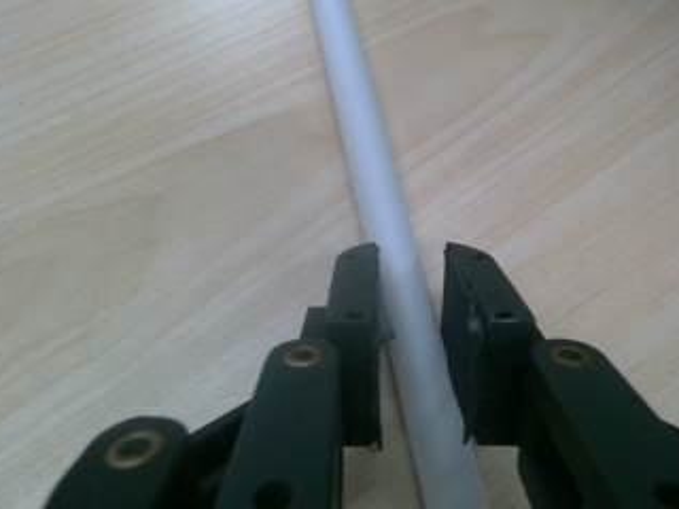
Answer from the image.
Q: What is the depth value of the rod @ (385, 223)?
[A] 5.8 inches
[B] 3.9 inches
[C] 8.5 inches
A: B
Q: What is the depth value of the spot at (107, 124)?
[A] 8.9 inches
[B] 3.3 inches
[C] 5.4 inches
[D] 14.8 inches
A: C
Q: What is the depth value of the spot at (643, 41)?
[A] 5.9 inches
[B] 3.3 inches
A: A
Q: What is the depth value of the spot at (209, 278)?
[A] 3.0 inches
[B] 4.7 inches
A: B
